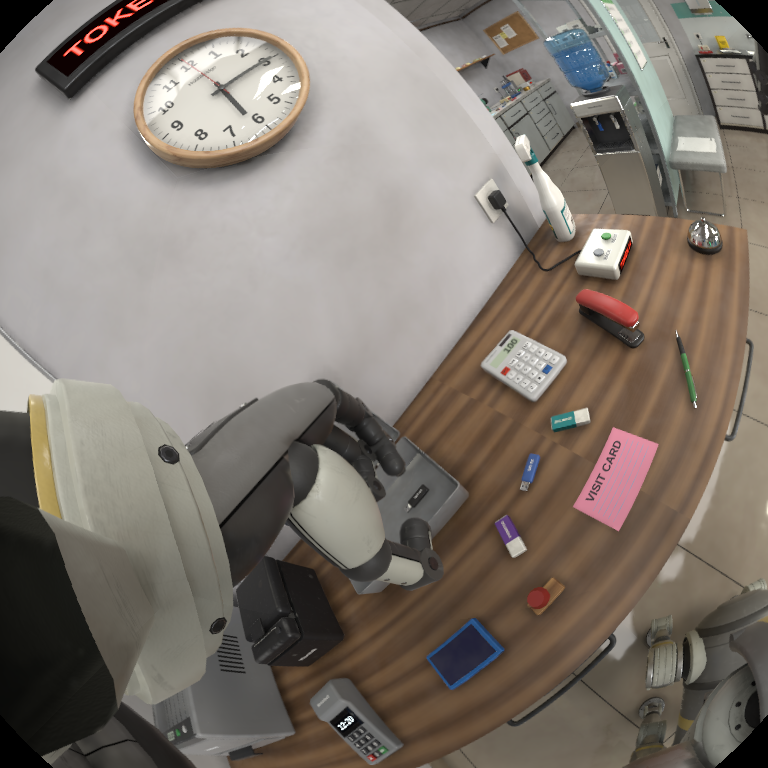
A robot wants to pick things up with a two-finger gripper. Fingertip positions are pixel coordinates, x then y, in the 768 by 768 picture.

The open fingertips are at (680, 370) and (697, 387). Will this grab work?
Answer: No

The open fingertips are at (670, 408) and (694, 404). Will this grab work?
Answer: No

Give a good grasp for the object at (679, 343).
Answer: [[673, 371], [698, 363]]

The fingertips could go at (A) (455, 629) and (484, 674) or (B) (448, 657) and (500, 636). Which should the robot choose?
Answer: A

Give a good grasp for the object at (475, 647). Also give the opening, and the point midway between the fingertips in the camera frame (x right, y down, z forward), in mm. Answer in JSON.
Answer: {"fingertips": [[446, 633], [483, 676]], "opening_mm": 90, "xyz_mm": [111, 373, 293]}

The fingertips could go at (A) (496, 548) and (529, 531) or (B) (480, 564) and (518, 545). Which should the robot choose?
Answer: A

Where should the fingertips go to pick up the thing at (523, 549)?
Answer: [[498, 545], [525, 528]]

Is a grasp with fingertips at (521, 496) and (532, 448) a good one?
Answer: Yes

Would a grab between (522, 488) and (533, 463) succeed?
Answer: No

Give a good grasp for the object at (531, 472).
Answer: [[517, 469], [542, 474]]

